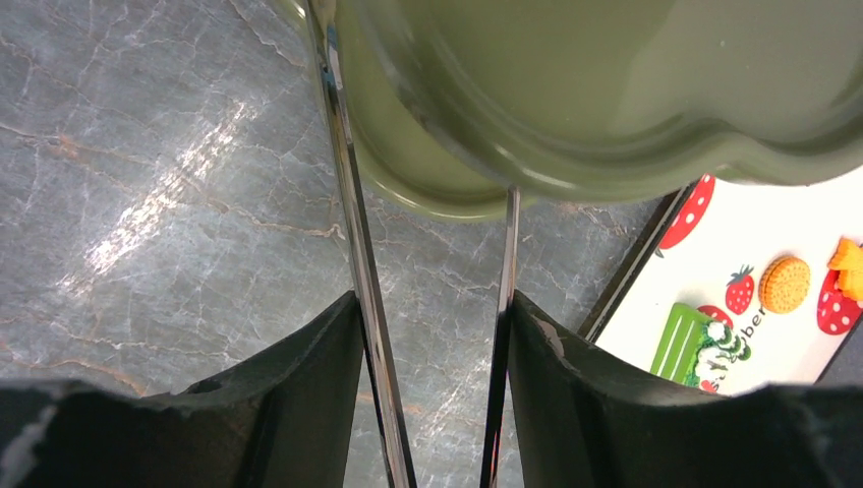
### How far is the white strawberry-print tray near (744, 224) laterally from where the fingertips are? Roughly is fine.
10 inches right.

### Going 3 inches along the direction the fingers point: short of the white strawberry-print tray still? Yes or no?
Yes.

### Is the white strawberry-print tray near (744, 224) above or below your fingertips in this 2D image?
Above.

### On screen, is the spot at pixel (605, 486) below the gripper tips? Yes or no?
Yes.

